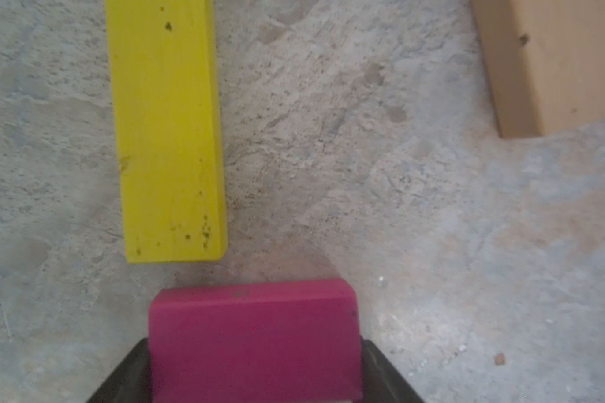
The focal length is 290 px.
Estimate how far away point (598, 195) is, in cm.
8.5
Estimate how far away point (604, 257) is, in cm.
8.6
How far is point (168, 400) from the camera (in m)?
0.08
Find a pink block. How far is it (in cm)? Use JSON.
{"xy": [249, 343], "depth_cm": 7.9}
